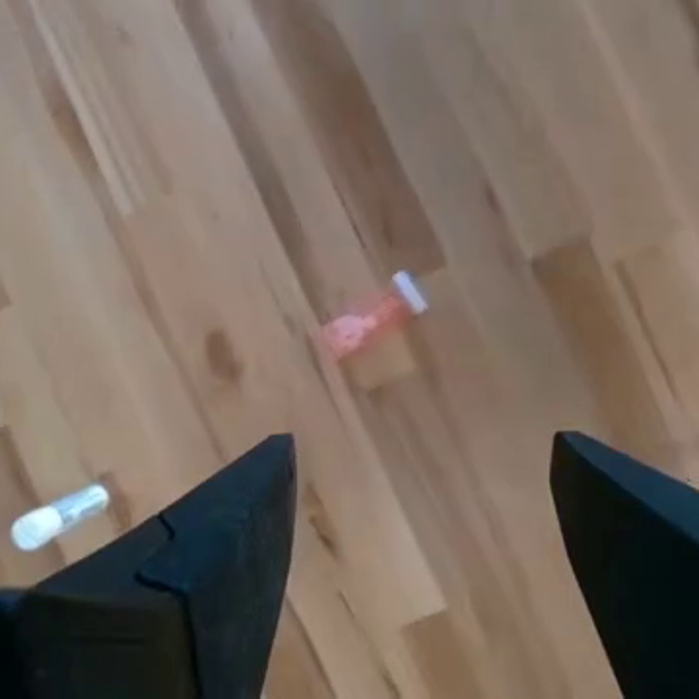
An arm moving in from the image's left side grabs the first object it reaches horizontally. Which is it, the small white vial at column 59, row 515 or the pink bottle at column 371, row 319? The small white vial.
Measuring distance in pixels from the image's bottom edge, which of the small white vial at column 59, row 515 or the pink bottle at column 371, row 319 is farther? The pink bottle.
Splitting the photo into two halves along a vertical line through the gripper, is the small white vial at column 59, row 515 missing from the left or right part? Right.
